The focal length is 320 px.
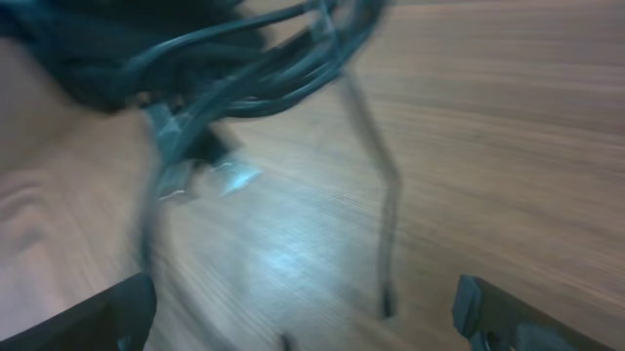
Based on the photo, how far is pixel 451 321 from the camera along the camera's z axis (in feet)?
0.719

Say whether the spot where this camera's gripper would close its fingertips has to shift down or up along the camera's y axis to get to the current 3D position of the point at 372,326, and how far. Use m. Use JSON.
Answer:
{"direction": "down", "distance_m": 0.077}

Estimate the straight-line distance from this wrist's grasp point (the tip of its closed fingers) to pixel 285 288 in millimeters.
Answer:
192

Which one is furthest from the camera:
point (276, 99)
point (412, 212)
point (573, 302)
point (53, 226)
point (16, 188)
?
point (16, 188)

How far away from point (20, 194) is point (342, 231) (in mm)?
620

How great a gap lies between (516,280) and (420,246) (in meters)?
0.068

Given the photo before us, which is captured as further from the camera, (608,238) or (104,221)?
(104,221)

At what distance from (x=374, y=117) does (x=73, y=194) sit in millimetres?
484

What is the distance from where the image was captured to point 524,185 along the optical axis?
25.9 cm

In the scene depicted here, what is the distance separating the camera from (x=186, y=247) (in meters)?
0.346

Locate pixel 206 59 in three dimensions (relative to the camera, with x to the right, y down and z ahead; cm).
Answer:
(-4.1, -4.6, 12.6)

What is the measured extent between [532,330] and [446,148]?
0.267 meters

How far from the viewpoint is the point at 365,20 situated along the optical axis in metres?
0.109

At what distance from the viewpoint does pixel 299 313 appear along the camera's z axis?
0.256 meters

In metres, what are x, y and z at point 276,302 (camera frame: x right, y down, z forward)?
(-0.028, 0.109, 0.269)

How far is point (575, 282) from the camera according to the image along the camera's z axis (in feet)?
0.676

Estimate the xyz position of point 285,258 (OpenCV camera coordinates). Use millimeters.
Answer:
(-22, 78, 293)

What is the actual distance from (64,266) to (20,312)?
0.062 meters

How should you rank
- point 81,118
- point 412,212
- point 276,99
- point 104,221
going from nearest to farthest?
1. point 276,99
2. point 412,212
3. point 104,221
4. point 81,118

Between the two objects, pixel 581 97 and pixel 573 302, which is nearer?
pixel 573 302

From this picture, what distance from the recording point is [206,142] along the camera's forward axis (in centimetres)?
11.4

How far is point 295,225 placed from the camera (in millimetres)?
314

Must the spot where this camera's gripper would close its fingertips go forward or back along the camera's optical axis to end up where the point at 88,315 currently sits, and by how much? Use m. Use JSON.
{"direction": "back", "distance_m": 0.029}

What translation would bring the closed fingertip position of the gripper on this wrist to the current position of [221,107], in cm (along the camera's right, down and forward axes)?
(-3.1, -5.9, 1.7)

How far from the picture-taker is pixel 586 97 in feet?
0.953

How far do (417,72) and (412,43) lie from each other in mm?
71

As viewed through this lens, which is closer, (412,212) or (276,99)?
(276,99)
